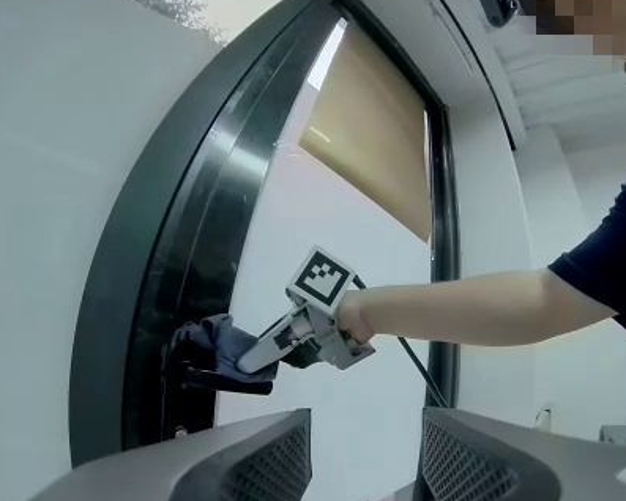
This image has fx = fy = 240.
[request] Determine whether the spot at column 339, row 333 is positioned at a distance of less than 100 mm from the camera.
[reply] No
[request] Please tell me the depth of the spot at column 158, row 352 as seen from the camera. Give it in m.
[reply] Around 0.258 m.
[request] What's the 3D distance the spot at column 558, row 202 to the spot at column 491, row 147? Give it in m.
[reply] Approximately 0.587 m.
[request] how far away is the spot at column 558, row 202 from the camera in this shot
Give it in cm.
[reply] Close to 96.1 cm.
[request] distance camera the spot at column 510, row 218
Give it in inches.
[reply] It's roughly 30.1 in from the lens.
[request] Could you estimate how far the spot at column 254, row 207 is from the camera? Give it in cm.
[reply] Somewhere near 42.3 cm.
